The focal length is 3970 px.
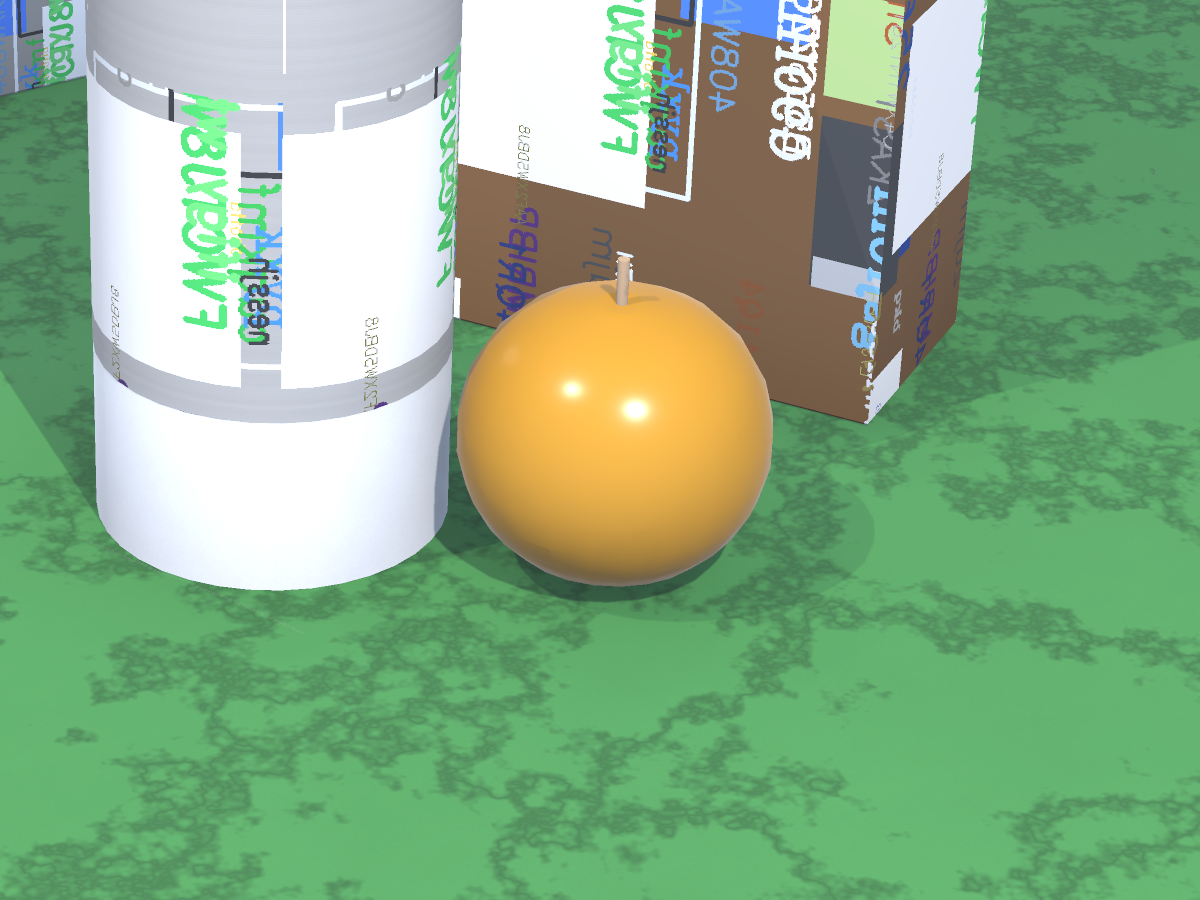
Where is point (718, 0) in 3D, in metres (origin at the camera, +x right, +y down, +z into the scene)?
(0.026, -0.098, 0.867)

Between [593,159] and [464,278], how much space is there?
0.163ft

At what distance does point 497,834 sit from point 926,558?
0.140 m

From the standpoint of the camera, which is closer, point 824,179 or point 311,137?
point 311,137

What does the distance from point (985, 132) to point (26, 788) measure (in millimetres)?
380

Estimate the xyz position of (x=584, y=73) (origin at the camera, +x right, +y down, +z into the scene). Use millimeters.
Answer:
(-3, -84, 890)

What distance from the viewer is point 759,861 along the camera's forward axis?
75.1 centimetres

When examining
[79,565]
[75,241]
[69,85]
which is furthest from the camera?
[69,85]

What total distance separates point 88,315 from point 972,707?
0.815ft

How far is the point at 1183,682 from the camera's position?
812 millimetres

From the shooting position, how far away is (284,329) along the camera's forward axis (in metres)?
0.797

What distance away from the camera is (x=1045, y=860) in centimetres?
75.5

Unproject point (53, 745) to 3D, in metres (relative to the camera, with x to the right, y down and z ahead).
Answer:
(-0.107, 0.058, 0.774)

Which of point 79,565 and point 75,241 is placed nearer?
point 79,565

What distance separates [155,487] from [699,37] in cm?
15.9

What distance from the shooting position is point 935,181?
2.956ft

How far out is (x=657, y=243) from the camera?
902 millimetres

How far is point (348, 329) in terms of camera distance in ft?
2.630

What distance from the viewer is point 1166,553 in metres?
0.857

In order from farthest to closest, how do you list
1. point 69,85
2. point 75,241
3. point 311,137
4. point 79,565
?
point 69,85
point 75,241
point 79,565
point 311,137

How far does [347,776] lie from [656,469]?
0.090 meters

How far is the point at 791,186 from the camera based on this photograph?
2.888 ft
